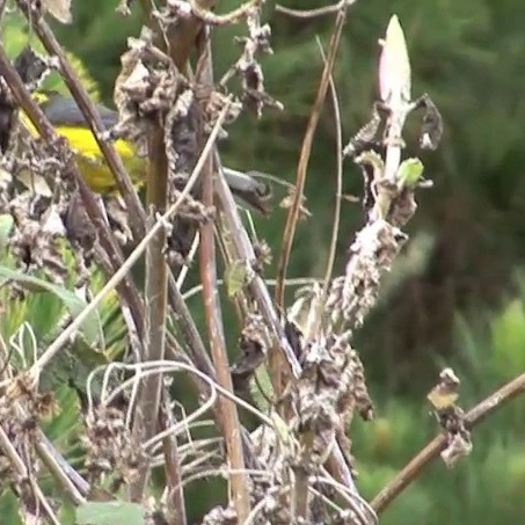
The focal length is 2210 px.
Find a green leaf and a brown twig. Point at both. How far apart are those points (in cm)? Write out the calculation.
Green leaf: at (65, 298), depth ≈ 97.7 cm
Brown twig: at (214, 314), depth ≈ 99.3 cm
Offset in the image plane ≈ 6.7 cm
Depth offset = 99.3 - 97.7 = 1.6 cm
Distance = √(offset in the image plane² + depth offset²) = √(6.7² + 1.6²) = 6.9 cm
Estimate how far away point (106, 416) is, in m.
0.957
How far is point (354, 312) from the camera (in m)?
0.932
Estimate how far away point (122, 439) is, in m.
0.951
